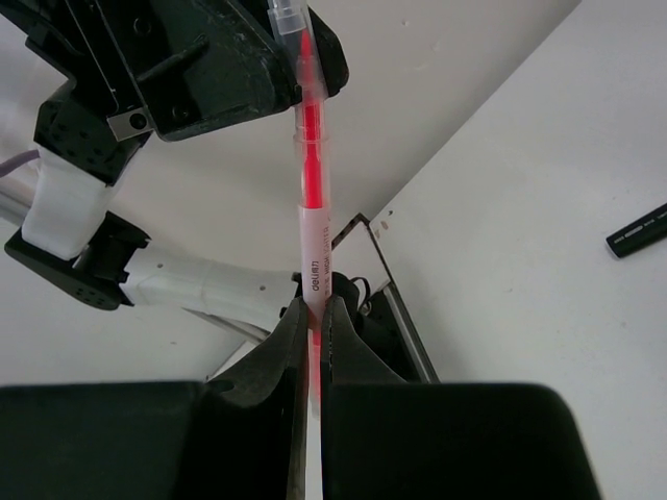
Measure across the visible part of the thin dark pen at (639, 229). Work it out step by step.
Actual size ≈ 2.3 cm
Edges: (634, 221), (648, 245)
Size in pixels = sqrt((648 - 634)^2 + (245 - 221)^2) = 28 px
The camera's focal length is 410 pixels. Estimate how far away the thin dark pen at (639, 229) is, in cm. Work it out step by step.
Distance = focal length * actual size / size in pixels = 410 * 2.3 / 28 = 33.7 cm
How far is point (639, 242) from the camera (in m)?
0.334
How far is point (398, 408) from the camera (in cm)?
3.2
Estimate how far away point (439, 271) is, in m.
0.523
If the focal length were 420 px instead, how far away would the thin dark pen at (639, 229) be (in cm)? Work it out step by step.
Distance = focal length * actual size / size in pixels = 420 * 2.3 / 28 = 34.5 cm
